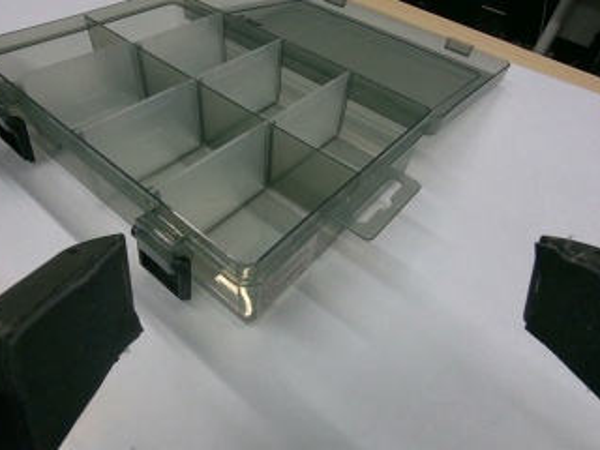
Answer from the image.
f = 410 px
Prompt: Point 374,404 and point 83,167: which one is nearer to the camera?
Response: Point 374,404

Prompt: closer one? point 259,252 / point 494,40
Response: Point 259,252

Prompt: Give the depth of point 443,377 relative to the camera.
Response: Approx. 6.0 inches

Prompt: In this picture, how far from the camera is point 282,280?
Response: Approx. 6.2 inches

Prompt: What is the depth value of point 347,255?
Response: Approx. 7.4 inches

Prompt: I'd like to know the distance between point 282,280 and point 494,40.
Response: Approx. 15.2 inches

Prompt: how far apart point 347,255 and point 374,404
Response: Approx. 2.6 inches

